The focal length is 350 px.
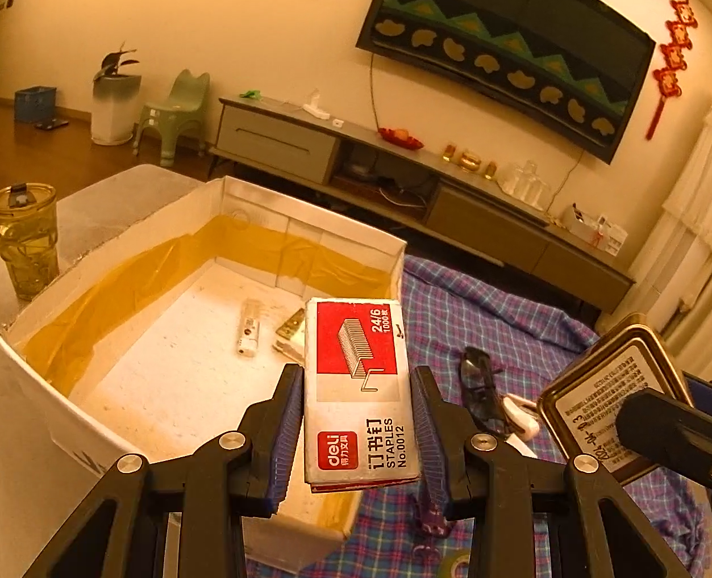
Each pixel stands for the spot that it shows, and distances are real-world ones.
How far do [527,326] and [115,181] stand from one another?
2.631 ft

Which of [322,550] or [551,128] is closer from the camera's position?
[322,550]

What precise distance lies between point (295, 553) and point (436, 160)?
171.6 centimetres

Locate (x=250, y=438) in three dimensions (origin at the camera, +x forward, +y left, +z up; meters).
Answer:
(0.076, 0.025, -0.036)

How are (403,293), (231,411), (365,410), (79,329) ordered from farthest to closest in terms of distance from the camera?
(403,293) > (231,411) > (79,329) > (365,410)

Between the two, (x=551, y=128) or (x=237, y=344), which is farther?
(x=551, y=128)

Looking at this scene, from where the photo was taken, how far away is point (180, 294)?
14.82 inches

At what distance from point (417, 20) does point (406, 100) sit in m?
0.446

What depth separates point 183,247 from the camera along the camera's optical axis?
35.1 centimetres

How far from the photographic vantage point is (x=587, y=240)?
1621 mm

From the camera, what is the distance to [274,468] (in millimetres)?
71

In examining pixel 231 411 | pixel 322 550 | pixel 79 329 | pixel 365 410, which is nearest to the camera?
pixel 365 410

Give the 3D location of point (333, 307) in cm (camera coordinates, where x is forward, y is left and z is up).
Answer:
(12.6, 0.8, -0.7)

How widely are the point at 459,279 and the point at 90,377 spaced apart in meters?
0.538

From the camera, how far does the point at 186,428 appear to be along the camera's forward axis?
0.847 ft

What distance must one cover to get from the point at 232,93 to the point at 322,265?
1.845 meters

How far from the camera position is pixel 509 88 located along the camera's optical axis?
4.520ft

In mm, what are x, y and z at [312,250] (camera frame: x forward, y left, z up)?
(405, 50, 45)

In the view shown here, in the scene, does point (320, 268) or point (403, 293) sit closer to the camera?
point (320, 268)

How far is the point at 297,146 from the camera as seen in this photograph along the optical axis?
5.010ft

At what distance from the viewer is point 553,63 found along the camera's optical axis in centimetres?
124.3

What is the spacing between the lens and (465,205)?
1.483 metres

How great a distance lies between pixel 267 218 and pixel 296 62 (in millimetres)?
1658
